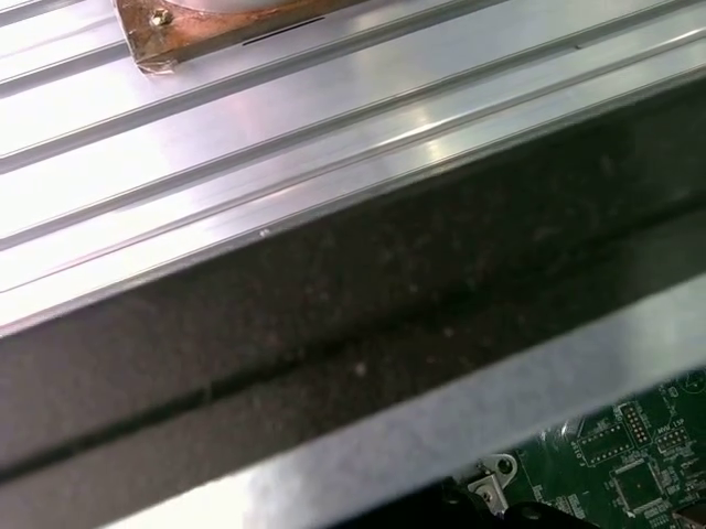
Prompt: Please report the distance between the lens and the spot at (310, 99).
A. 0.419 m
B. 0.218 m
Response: B. 0.218 m

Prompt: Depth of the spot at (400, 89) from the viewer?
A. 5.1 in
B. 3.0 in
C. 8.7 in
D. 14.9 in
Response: C. 8.7 in

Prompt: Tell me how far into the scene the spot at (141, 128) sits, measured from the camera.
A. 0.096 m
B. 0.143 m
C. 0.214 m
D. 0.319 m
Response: C. 0.214 m

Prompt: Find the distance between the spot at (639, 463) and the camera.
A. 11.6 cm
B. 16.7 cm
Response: B. 16.7 cm

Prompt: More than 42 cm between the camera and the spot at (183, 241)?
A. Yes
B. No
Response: B. No

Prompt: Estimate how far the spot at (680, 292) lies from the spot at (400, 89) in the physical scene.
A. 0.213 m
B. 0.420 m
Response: A. 0.213 m

